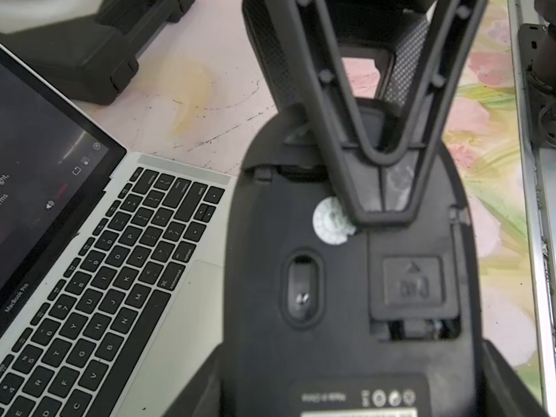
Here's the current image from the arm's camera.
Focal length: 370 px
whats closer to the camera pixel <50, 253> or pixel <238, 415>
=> Pixel <238, 415>
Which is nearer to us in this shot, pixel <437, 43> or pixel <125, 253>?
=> Pixel <437, 43>
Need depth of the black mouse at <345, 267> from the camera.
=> 3.2 inches
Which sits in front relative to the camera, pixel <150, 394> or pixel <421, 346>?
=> Pixel <421, 346>
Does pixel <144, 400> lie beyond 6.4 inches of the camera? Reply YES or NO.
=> YES
